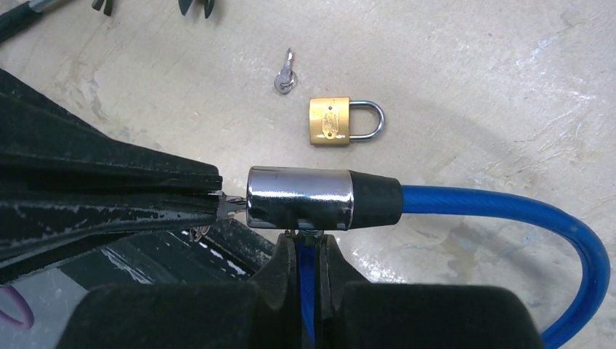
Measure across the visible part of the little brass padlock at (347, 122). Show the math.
Real size ≈ 3.5 cm
Edges: (347, 97), (347, 144)
Apparent size = 144 − 97 = 47 px
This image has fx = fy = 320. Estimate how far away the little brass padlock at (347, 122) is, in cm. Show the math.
Distance = focal length × real size ÷ apparent size = 320 × 3.5 ÷ 47 = 23.8 cm
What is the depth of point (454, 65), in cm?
23.3
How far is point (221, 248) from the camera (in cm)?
28.4
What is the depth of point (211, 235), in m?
0.29
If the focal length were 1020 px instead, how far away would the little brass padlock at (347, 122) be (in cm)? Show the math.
Distance = focal length × real size ÷ apparent size = 1020 × 3.5 ÷ 47 = 76.0 cm
